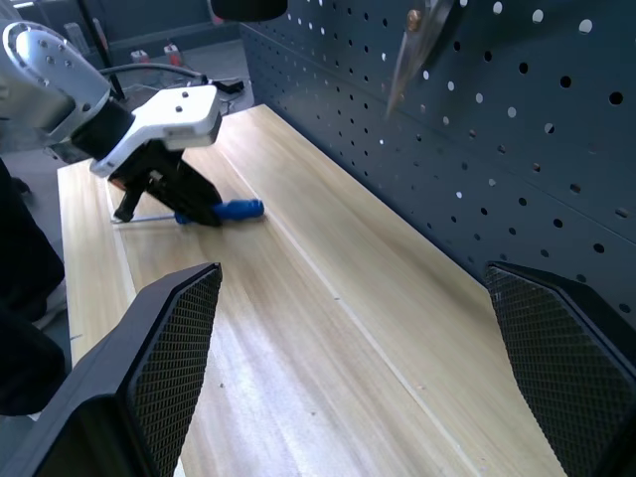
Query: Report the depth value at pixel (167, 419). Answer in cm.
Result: I'd estimate 6.8 cm.
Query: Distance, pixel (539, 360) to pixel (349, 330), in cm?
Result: Just about 23.6 cm.
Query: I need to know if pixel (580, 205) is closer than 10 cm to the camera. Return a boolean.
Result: False
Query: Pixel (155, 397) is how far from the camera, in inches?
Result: Close to 2.5 in.
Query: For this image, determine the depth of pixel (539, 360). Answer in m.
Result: Approximately 0.080 m.
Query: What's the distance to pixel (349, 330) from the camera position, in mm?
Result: Depth: 310 mm.
